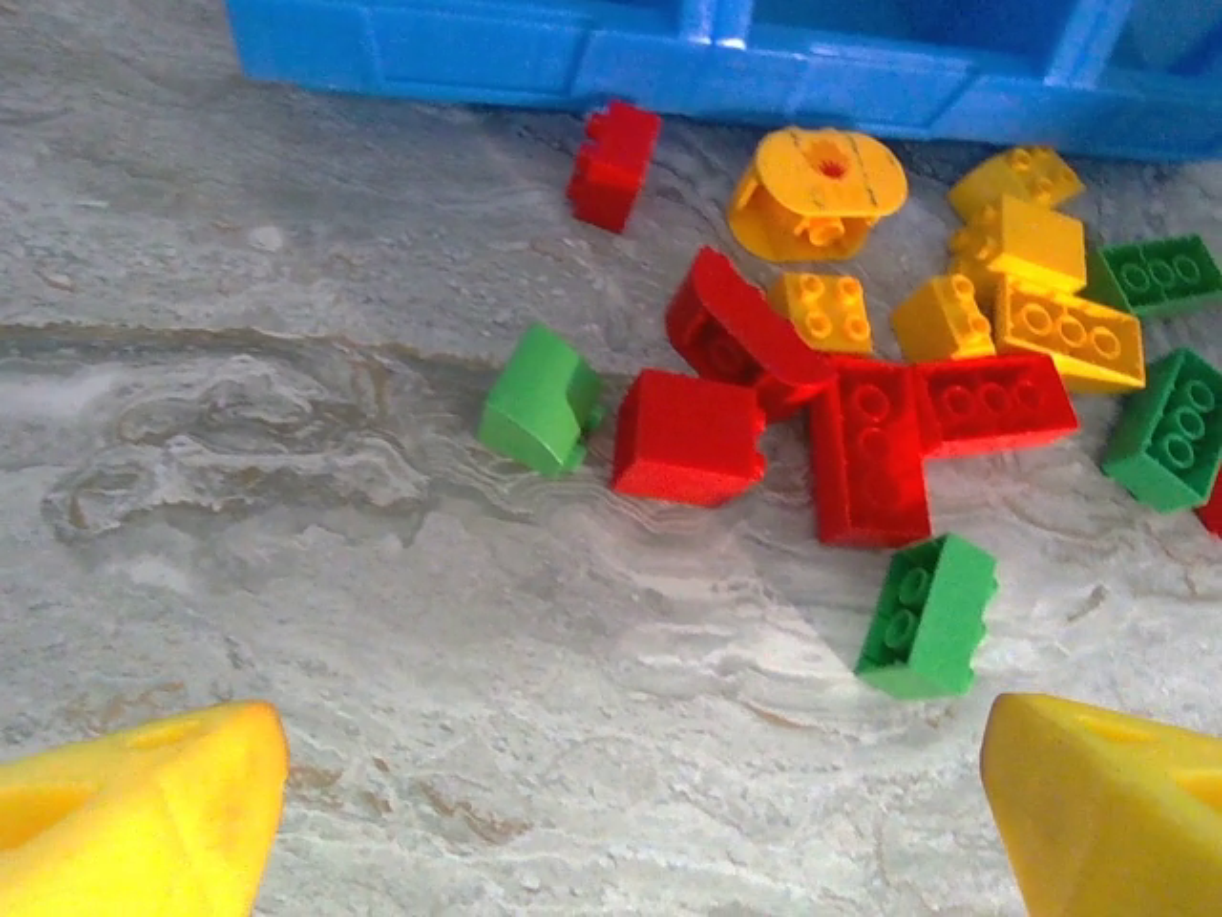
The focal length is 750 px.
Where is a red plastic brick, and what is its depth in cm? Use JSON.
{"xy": [690, 430], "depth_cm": 22.9}
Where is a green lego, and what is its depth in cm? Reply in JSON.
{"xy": [927, 629], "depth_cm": 22.7}
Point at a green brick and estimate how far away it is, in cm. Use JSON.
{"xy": [1165, 447], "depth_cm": 28.8}
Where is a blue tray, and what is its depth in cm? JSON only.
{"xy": [1104, 77], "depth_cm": 30.0}
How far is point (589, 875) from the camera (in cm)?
21.0
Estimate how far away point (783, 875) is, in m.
0.223
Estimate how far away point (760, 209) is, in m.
0.293
